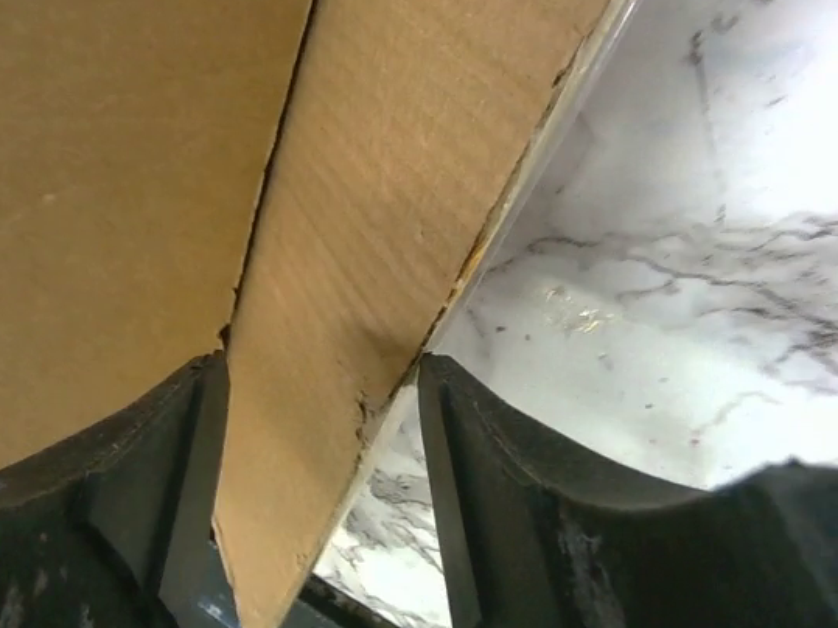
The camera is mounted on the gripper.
> What is the forward (approach-axis) distance from the jaw tips to the box @ x=69, y=78? Answer in m. Tell me briefly.
About 0.038 m along the axis.
> Is the box @ x=69, y=78 leftward or rightward of the gripper? Tell me briefly.
From what I can see, left.
